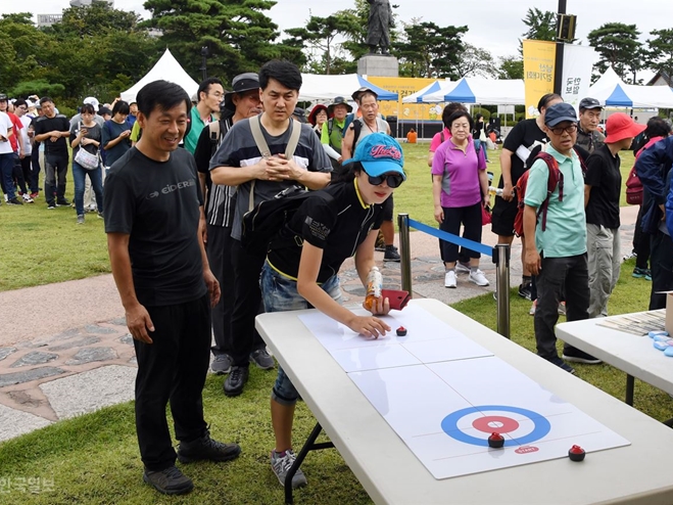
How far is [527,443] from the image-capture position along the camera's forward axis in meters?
1.83

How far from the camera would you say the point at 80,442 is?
3626 mm

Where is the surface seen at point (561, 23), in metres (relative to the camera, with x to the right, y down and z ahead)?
(2.56, -2.61, 7.75)

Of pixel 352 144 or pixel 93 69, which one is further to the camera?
pixel 93 69

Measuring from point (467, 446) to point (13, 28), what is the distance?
4881 cm

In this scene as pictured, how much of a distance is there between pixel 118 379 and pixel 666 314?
3.31m

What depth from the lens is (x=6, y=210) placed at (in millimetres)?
12188

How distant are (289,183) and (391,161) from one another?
131cm

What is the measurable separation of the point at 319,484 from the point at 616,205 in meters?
3.25

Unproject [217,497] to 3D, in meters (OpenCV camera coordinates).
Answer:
(-0.55, 1.12, 3.11)

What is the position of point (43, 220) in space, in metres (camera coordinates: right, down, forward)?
(-4.77, -0.52, 11.04)

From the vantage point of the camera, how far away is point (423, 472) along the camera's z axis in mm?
1687

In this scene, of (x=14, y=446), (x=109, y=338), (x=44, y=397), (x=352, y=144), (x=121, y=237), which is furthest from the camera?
(x=352, y=144)

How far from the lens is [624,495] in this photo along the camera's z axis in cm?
157

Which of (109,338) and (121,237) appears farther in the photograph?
(109,338)

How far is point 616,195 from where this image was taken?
5128mm

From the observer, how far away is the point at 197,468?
3.37m

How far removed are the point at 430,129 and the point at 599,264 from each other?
32.1 meters

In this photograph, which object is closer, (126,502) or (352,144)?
(126,502)

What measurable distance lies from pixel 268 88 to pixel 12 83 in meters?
41.3

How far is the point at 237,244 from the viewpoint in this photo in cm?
408

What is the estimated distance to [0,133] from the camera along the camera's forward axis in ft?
39.3

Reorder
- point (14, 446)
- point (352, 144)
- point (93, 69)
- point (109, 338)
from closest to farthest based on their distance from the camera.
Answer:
point (14, 446) < point (109, 338) < point (352, 144) < point (93, 69)
